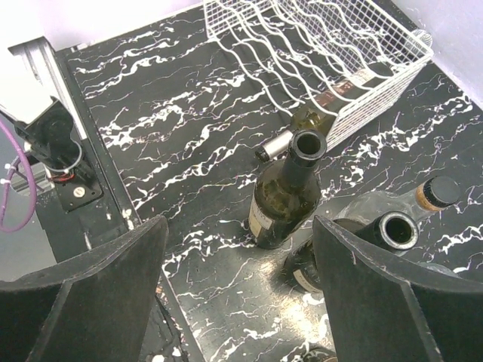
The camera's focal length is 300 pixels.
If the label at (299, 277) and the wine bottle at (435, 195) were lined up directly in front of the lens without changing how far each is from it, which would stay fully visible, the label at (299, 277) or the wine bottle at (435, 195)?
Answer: the wine bottle
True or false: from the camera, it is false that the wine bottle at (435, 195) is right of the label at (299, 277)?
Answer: false
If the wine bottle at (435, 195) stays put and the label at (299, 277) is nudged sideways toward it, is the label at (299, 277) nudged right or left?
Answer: right
